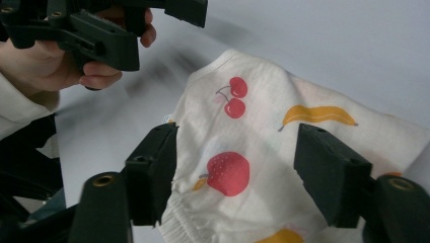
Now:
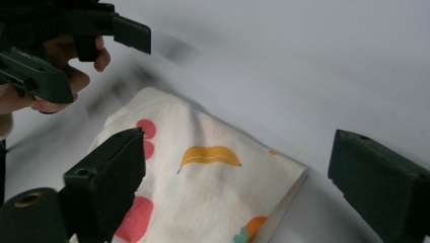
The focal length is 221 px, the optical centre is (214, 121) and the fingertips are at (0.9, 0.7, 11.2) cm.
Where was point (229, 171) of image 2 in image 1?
[343, 130]
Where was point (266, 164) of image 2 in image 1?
[389, 124]
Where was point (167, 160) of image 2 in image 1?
[263, 119]
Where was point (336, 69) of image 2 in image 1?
out of view
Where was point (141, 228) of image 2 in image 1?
[238, 182]
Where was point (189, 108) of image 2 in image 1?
[283, 71]
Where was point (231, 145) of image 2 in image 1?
[343, 105]
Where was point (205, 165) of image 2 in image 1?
[313, 124]
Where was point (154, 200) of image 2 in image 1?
[249, 158]
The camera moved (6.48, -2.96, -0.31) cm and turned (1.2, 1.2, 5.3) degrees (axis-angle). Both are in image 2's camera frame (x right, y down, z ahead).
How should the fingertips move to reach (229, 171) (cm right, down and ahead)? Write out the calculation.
In image 1: (343, 130)
Lens distortion: small
Without the rotation = (343, 130) rotated by (-1.2, -1.2, -5.3) degrees = (337, 123)
Shift in x = 337 − 229 = 108 px
Pixels from centre = 337 − 214 = 123 px
Depth = (focal length × move right − pixels from centre × move ahead) ÷ shift = (221 × 6.48 − 123 × (-0.31)) ÷ 108 = (1432.08 − (-38.13)) ÷ 108 = 1470.21 ÷ 108 = 13.6 cm
Right of the camera = (x − centre x) × depth ÷ focal length = (229 − 214) × 13.6 ÷ 221 = 0.9 cm
Down from the camera = (y − centre y) × depth ÷ focal length = (171 − 121) × 13.6 ÷ 221 = 3.1 cm
Offset = (right, down, depth) − fingertips = (0.9, 3.1, 13.6) − (0.9, 0.7, 11.2) = (0.0, 2.4, 2.4) cm
Between the fingers? no
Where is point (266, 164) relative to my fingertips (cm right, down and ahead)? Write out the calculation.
In image 1: (389, 124)
Lens distortion: small
Without the rotation = (389, 124) rotated by (-1.2, -1.2, -5.3) degrees = (381, 113)
Shift in x = 381 − 266 = 115 px
Pixels from centre = 381 − 214 = 167 px
Depth = (focal length × move right − pixels from centre × move ahead) ÷ shift = (221 × 6.48 − 167 × (-0.31)) ÷ 115 = (1432.08 − (-51.77)) ÷ 115 = 1483.85 ÷ 115 = 12.9 cm
Right of the camera = (x − centre x) × depth ÷ focal length = (266 − 214) × 12.9 ÷ 221 = 3.0 cm
Down from the camera = (y − centre y) × depth ÷ focal length = (164 − 121) × 12.9 ÷ 221 = 2.5 cm
Offset = (right, down, depth) − fingertips = (3.0, 2.5, 12.9) − (0.9, 0.7, 11.2) = (2.1, 1.8, 1.7) cm
Between the fingers? no
